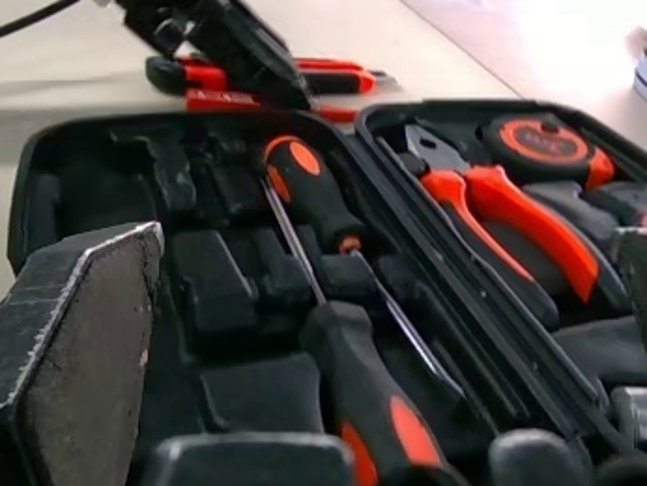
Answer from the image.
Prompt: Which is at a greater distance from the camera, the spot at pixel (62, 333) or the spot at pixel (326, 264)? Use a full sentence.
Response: Between the spot at pixel (62, 333) and the spot at pixel (326, 264), the one lying at greater depth is the spot at pixel (326, 264).

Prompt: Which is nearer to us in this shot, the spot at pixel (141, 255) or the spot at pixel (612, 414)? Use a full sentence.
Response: Of the spot at pixel (141, 255) and the spot at pixel (612, 414), nearest the camera position is the spot at pixel (141, 255).

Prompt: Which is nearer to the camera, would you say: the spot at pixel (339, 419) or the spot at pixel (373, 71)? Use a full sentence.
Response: Measured from the camera, the closer of the spot at pixel (339, 419) and the spot at pixel (373, 71) is the spot at pixel (339, 419).

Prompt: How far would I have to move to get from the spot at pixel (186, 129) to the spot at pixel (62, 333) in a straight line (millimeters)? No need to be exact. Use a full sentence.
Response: As the crow flies, the spot at pixel (186, 129) to the spot at pixel (62, 333) is 276 millimeters.

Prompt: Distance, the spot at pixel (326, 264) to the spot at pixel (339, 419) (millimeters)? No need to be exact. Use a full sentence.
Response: From the spot at pixel (326, 264) to the spot at pixel (339, 419) it is 72 millimeters.

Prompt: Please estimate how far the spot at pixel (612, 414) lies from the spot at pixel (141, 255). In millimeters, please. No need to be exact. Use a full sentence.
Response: The real-world distance between the spot at pixel (612, 414) and the spot at pixel (141, 255) is approximately 175 millimeters.

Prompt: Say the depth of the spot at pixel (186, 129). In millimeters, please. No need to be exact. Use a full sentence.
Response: Relative to the camera, the spot at pixel (186, 129) sits at a depth of 333 millimeters.

